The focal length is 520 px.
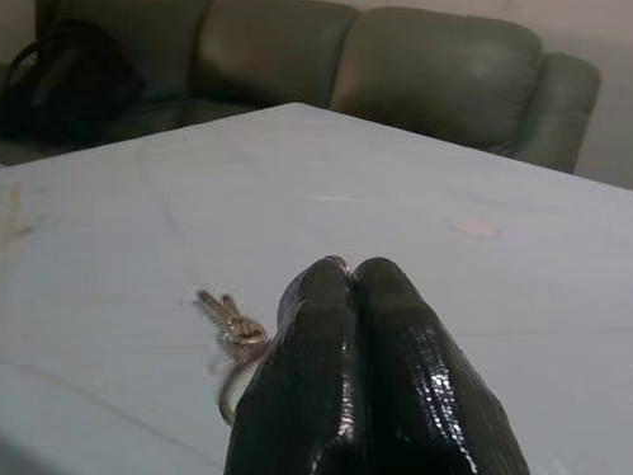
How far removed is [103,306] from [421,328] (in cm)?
21.6

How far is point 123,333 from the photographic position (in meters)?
0.232

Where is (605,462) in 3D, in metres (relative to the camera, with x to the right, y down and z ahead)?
(0.119, 0.093, 0.208)

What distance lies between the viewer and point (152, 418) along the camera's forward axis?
18.9cm

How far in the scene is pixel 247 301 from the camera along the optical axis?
271 mm

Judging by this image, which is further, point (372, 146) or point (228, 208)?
point (372, 146)

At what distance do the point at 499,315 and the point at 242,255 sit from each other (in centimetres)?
16.3

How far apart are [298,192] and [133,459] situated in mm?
314

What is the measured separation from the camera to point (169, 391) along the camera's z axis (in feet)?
0.669

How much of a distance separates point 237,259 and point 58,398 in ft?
0.473

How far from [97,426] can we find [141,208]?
0.211m

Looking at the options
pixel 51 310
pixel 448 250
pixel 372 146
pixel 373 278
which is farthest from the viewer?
pixel 372 146

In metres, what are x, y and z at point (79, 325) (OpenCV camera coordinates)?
(-0.110, 0.041, 0.231)

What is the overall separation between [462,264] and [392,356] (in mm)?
322

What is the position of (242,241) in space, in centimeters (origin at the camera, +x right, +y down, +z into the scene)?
(-5.0, 0.4, 34.4)

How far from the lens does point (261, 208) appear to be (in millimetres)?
405

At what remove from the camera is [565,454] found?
210 mm

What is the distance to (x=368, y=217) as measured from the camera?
0.428 m

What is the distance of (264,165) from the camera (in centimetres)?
51.9

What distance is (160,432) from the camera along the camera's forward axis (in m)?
0.183

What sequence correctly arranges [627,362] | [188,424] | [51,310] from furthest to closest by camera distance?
[627,362]
[51,310]
[188,424]

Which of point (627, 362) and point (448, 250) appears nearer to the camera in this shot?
point (627, 362)

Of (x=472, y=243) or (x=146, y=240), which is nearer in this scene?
(x=146, y=240)
